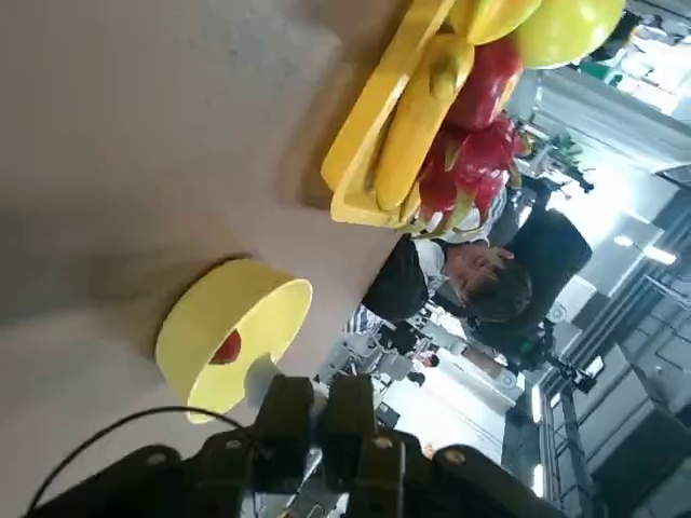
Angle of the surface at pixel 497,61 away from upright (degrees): 33
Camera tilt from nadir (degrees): 73
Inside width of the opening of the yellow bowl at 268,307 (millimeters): 110
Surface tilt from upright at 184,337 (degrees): 12
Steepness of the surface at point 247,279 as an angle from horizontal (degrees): 78
